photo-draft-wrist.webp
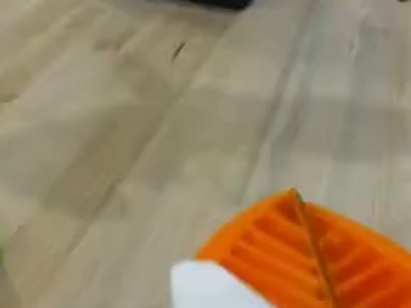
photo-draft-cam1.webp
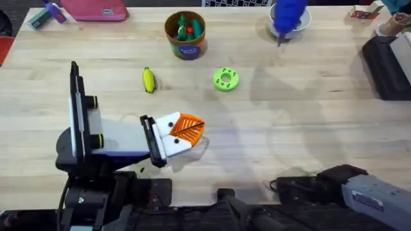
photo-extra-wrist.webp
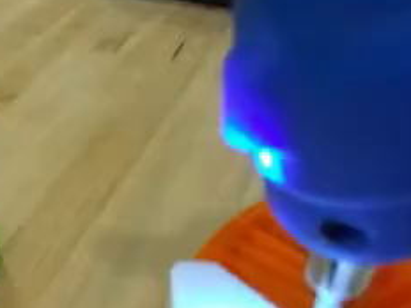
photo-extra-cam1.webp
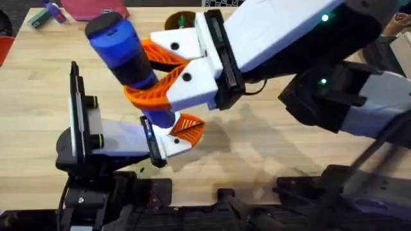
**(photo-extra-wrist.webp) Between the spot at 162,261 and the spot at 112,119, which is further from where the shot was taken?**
spot at 112,119

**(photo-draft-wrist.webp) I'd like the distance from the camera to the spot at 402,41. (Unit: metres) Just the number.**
0.77

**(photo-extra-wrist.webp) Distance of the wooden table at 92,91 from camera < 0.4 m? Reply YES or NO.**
NO

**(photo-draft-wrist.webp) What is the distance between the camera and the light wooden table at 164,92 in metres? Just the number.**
0.61

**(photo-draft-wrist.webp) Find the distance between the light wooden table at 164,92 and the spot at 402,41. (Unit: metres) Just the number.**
0.32

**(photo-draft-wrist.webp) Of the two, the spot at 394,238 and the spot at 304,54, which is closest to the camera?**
spot at 394,238

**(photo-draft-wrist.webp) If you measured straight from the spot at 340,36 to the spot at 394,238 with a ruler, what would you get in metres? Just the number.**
0.36

